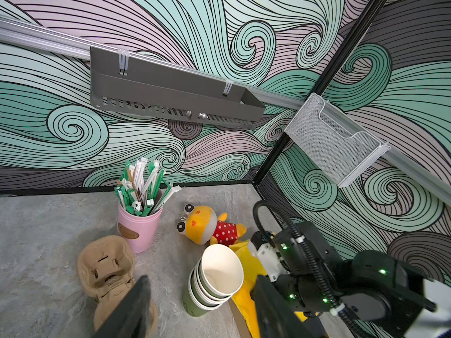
How far are the tips of the gripper jaws from the pink cup (cm)?
39cm.
